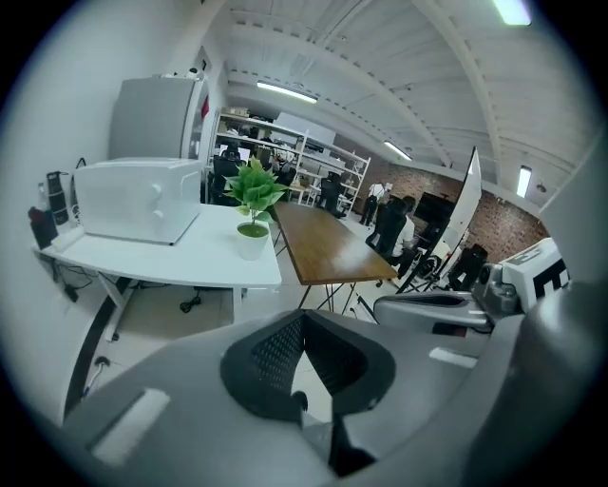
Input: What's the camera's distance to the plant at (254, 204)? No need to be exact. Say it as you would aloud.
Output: Forty centimetres
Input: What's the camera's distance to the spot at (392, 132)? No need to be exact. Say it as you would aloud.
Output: Three hundred eight centimetres
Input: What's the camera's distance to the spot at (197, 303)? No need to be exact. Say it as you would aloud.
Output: Ninety-four centimetres
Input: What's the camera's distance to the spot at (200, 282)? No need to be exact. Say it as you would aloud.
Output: Thirty-two centimetres
